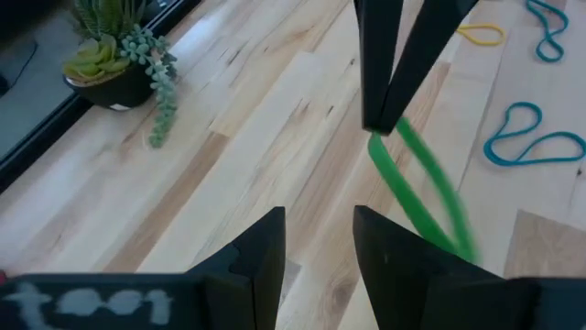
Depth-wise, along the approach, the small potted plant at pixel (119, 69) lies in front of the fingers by 9.7 inches.
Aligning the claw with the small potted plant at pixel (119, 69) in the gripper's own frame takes 8.1 inches to the left and 1.8 inches up.
